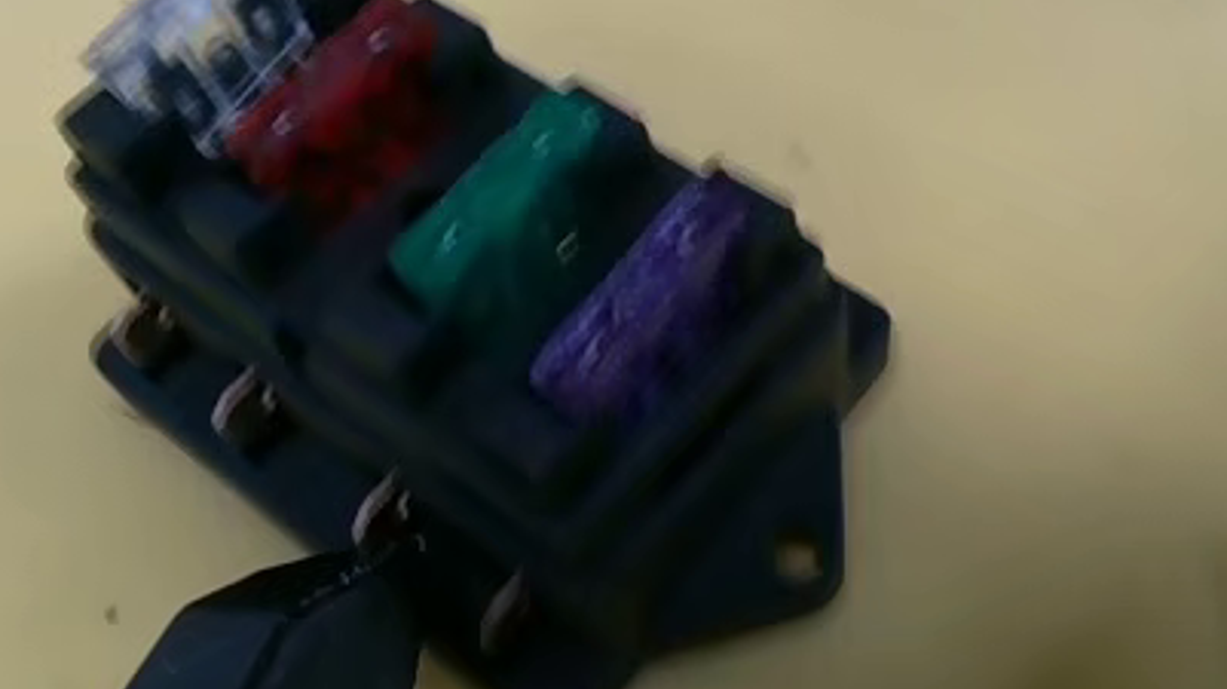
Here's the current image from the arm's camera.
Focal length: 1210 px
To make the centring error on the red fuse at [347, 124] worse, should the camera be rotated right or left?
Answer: right
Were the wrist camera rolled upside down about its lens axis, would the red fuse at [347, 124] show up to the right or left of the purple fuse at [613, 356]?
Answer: right
